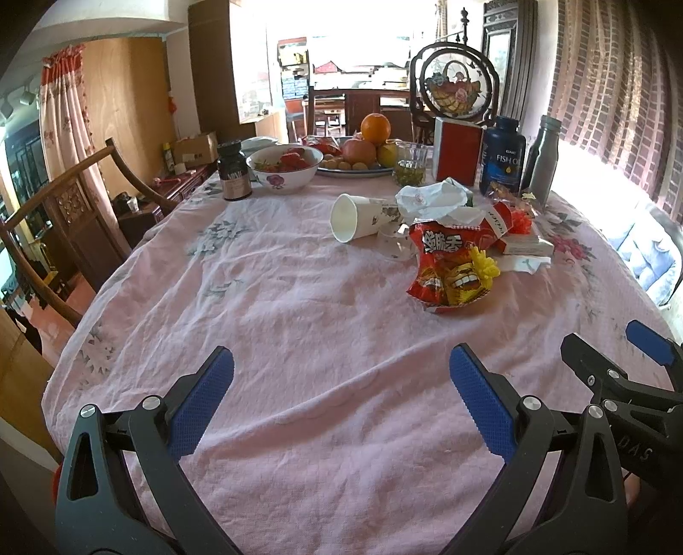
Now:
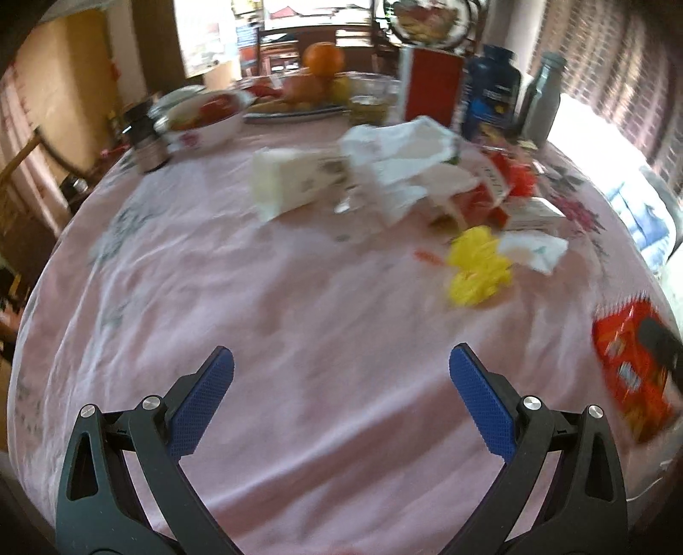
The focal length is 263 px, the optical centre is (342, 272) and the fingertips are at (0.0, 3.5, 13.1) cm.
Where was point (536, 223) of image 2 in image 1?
[529, 250]
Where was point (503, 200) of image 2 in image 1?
[503, 235]
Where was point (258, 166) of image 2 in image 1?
[341, 205]
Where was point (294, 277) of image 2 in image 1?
[363, 276]
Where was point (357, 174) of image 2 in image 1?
[407, 217]
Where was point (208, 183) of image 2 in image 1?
[293, 215]
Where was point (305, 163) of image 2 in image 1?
[372, 207]
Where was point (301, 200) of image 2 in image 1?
[369, 230]
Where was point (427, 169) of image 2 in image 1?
[450, 213]
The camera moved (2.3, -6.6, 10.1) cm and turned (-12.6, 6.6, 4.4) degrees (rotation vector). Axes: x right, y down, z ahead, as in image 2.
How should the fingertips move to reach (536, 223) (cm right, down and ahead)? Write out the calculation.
In image 1: (529, 250)
Lens distortion: too large to triangulate
Estimated depth ≈ 21.2 cm
Right of the camera ≈ 20.0 cm
Down from the camera ≈ -5.0 cm
From the fingertips = (right, down, depth) - fingertips = (20.0, -5.0, 21.2) - (0.0, 3.5, 13.1) = (20.0, -8.5, 8.1) cm
If I closed now, would that point be between the fingertips? no
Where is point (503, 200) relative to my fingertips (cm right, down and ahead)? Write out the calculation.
In image 1: (503, 235)
Lens distortion: too large to triangulate
Estimated depth ≈ 22.2 cm
Right of the camera ≈ 16.3 cm
Down from the camera ≈ -7.3 cm
From the fingertips = (right, down, depth) - fingertips = (16.3, -7.3, 22.2) - (0.0, 3.5, 13.1) = (16.3, -10.8, 9.1) cm
If I closed now, would that point be between the fingertips? no
